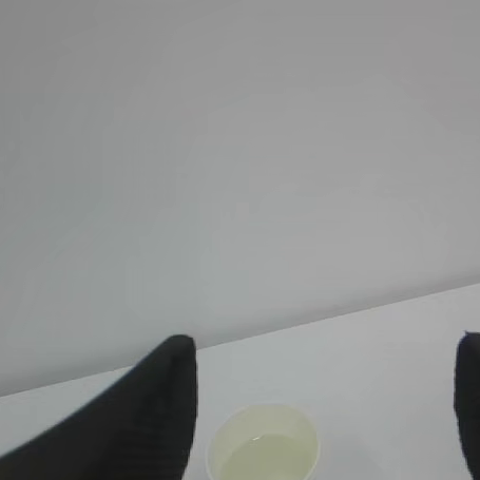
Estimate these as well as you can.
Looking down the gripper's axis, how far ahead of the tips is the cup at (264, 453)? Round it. 0.18 metres
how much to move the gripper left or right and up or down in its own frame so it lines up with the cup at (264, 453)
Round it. Left 0.04 metres / down 0.19 metres
